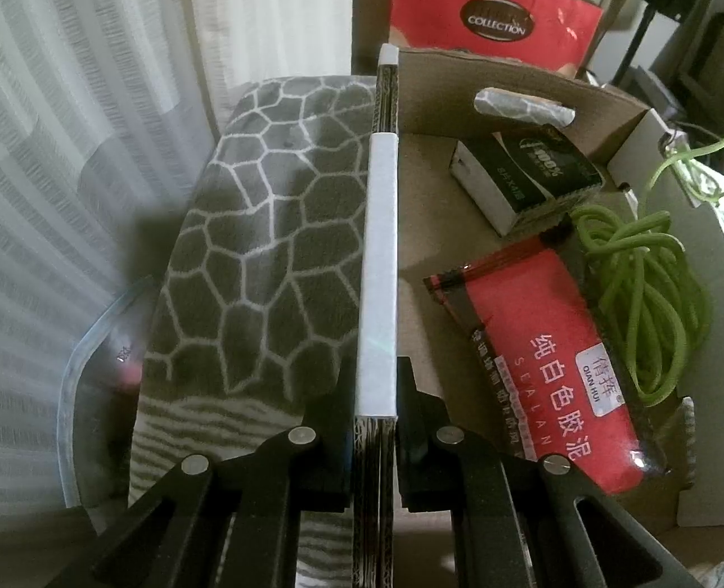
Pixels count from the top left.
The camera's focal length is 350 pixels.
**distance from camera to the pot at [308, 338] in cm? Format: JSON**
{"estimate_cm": null}

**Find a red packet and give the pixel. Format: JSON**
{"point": [552, 363]}

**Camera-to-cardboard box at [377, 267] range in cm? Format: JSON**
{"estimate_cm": 9.0}

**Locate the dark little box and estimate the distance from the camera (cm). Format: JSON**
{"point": [526, 177], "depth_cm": 14.6}

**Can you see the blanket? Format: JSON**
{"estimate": true}

